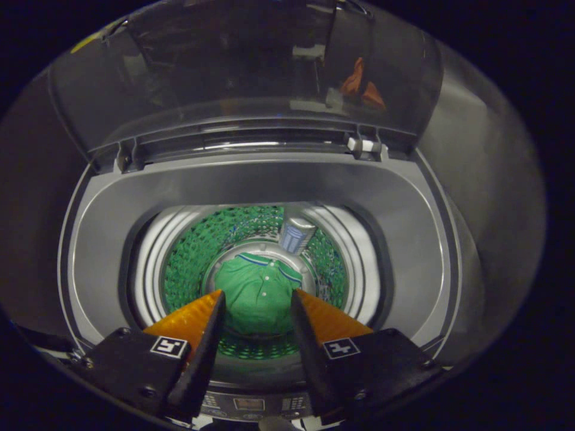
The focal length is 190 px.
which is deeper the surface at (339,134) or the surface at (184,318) The surface at (339,134)
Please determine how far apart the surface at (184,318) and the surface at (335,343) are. 91 millimeters
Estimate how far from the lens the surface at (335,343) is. 69 millimeters
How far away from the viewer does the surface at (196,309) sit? 109 millimeters
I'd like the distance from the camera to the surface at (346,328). 89 millimeters
